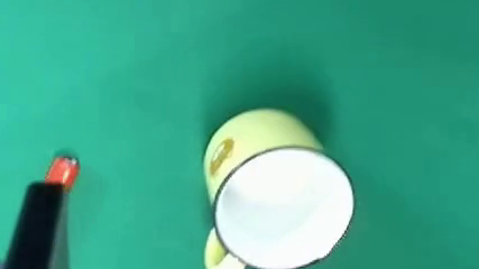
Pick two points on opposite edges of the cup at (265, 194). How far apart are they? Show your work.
True size ≈ 9.4 cm
Opposite edges: (209, 195), (353, 193)
Apparent size = sqrt((353 - 209)^2 + (195 - 193)^2) = 144 px
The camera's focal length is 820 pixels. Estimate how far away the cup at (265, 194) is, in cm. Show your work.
Distance from the camera = focal length * true size / apparent size = 820 * 9.4 / 144 = 53.5 cm
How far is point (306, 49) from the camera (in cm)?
59.5
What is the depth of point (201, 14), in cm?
58.0
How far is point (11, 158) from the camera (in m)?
0.617
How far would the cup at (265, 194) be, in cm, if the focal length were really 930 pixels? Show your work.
Distance from the camera = focal length * true size / apparent size = 930 * 9.4 / 144 = 60.7 cm
